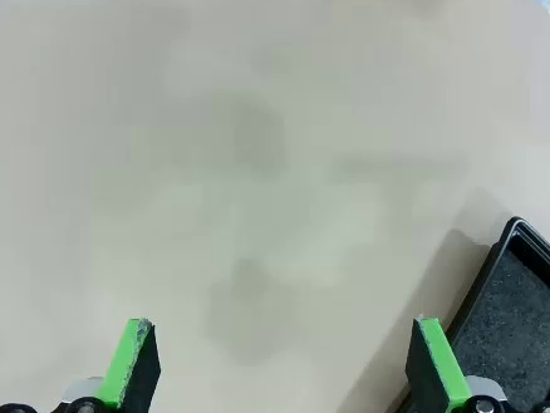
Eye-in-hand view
### How far is the point at (525,124) away from the point at (1,44)?
A: 78.9 centimetres B: 36.8 centimetres
B: 36.8 centimetres

### Would you say the point at (194,82) sits under 60 centimetres away from the camera?
A: Yes B: No
A: Yes

### Compute the norm of the vector from the point at (30,175) to the shallow black tray near (535,324).
A: 33.7 centimetres B: 21.7 centimetres
A: 33.7 centimetres

### What is the direct line distance between the point at (172,141) and the point at (1,50)?
A: 13.1 centimetres B: 8.7 centimetres C: 19.7 centimetres
A: 13.1 centimetres

### Measured from the camera, is the point at (30,175) farther than the point at (525,124)?
A: No B: Yes
A: No

